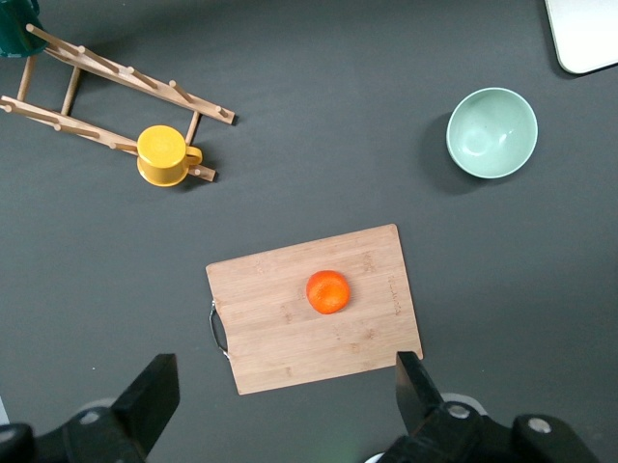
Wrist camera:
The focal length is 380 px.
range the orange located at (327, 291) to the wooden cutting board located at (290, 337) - 127 millimeters
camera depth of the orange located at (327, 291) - 580 millimeters
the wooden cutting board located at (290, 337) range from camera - 647 millimeters
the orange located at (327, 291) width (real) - 71 millimeters
